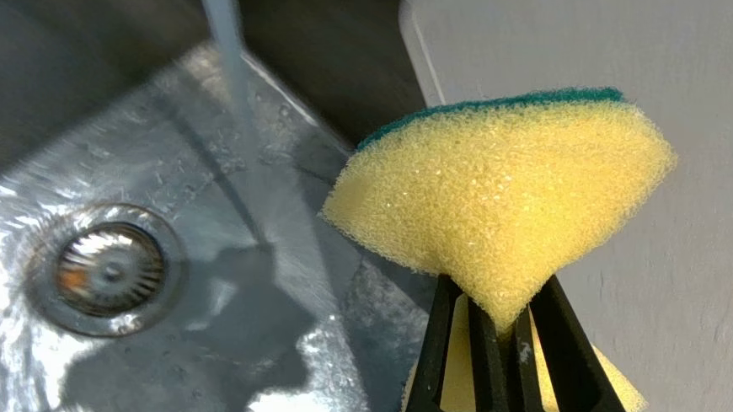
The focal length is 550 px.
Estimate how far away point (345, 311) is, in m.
0.502
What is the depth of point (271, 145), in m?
0.498
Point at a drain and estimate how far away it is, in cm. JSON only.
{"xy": [105, 271], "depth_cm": 43.0}
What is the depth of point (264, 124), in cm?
50.0
